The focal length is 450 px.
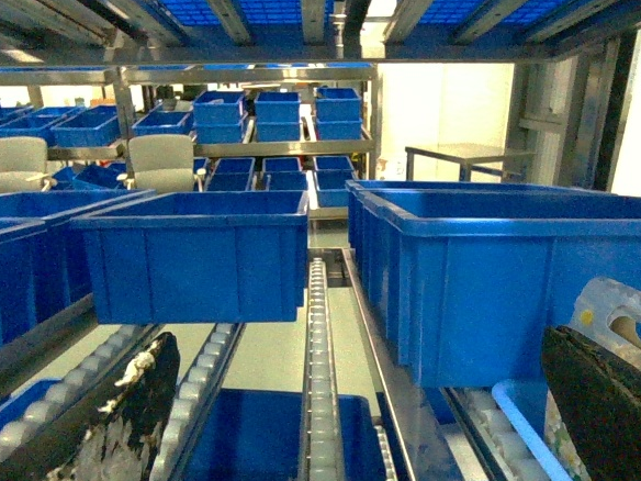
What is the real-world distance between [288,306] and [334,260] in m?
0.436

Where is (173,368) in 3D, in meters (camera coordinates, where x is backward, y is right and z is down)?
(-0.097, -0.032, 0.028)

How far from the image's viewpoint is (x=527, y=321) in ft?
1.387

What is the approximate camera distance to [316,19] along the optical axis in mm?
792

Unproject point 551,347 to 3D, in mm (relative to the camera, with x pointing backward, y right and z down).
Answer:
(-104, 55, 26)

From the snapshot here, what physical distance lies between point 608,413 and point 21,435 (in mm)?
512

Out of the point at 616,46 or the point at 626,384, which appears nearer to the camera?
the point at 626,384

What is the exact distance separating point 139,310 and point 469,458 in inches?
19.87

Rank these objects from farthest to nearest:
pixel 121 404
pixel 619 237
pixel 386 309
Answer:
pixel 386 309, pixel 619 237, pixel 121 404

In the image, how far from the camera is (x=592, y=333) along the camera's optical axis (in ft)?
1.035

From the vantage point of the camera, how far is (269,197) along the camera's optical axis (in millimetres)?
1062

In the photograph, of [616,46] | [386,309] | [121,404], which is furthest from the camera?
[616,46]

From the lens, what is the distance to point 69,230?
0.702 meters

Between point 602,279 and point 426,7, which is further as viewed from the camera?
point 426,7

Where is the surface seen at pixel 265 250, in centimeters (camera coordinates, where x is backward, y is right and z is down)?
(-66.3, -8.2, 1.5)

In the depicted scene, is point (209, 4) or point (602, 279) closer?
point (602, 279)

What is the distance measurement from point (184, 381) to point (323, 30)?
0.675m

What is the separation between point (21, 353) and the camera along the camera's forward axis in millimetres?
571

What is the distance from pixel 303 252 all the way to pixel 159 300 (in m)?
0.233

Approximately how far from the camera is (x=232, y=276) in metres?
0.670

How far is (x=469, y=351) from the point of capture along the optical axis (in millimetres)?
428

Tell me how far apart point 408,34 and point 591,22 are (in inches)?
13.31

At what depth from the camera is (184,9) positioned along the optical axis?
0.815m
